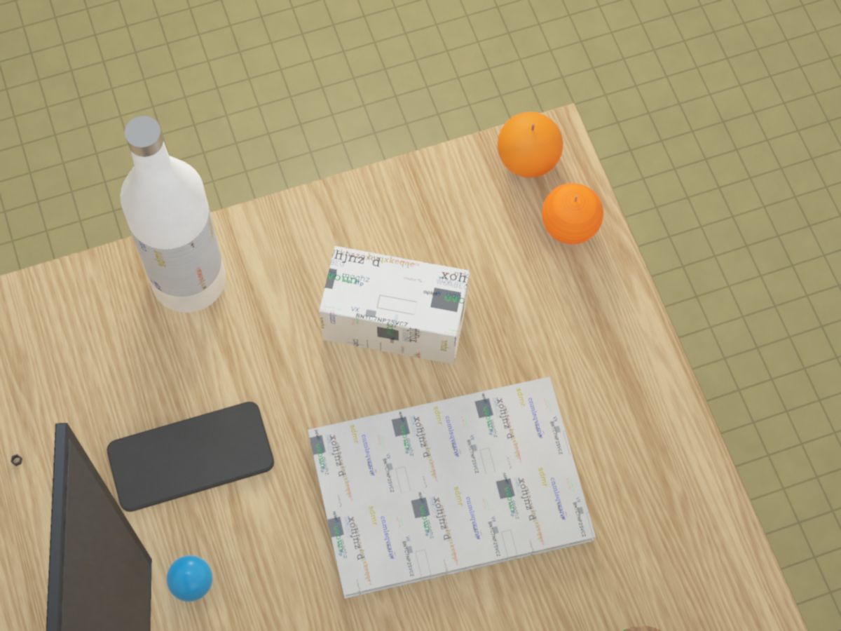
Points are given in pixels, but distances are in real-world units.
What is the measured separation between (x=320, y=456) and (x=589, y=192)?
380 mm

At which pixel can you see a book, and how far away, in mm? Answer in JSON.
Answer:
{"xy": [449, 486], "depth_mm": 1477}

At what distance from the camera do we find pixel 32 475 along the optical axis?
1.493m

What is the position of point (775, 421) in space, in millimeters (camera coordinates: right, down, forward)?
(529, 157, 2300)

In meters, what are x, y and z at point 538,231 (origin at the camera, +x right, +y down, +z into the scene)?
(0.122, -0.087, 1.600)

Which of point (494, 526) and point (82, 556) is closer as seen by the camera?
point (82, 556)

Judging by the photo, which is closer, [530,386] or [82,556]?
[82,556]

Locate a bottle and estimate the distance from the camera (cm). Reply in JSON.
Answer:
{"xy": [170, 222], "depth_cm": 138.4}

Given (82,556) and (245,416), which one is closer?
(82,556)

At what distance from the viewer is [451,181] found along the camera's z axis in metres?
1.622

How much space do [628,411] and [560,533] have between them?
0.148 meters

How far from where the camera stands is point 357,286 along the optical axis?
1492 mm

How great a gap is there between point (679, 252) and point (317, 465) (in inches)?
42.38

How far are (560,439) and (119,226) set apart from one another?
112.8 cm

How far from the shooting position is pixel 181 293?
1516mm

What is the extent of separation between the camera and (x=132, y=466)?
4.885 feet

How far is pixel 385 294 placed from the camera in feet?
4.886

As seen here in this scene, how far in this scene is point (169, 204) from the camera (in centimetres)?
137.0

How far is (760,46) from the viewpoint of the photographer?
8.374 feet
